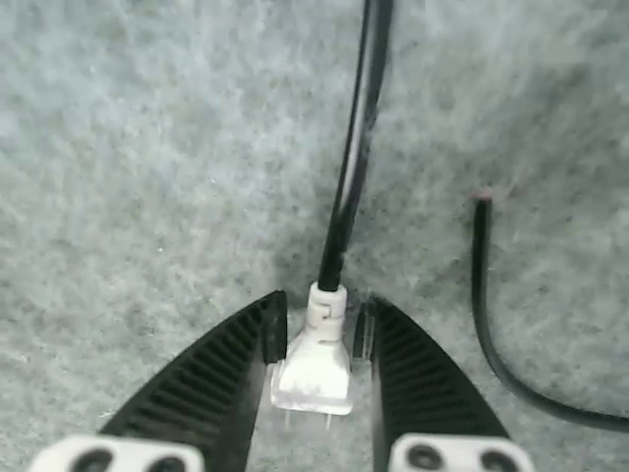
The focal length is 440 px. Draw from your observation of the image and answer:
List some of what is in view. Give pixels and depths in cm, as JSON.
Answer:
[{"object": "white two-prong plug", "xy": [314, 372], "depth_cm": 12.1}, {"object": "grey carpet", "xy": [148, 147], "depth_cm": 10.3}]

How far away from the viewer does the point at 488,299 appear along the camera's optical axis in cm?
12.3

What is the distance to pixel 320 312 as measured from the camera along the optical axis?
11.4cm

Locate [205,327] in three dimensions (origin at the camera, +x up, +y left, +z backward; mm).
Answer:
(-27, 34, -129)

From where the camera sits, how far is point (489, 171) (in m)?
0.104

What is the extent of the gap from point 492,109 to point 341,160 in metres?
0.035

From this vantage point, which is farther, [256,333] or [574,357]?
[574,357]

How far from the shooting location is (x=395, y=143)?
3.99 inches

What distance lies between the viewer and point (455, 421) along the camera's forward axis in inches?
3.24

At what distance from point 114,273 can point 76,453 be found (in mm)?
58

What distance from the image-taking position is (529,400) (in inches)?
5.38

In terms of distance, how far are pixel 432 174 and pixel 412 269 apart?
0.089ft

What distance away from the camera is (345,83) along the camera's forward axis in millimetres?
95

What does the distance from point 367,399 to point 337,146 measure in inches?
3.33

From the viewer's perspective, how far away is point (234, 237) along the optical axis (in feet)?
0.376

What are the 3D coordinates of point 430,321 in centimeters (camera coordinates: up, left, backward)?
(-2.4, -3.1, -12.7)

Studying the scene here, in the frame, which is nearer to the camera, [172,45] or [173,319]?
[172,45]

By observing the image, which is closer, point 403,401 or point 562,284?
point 403,401
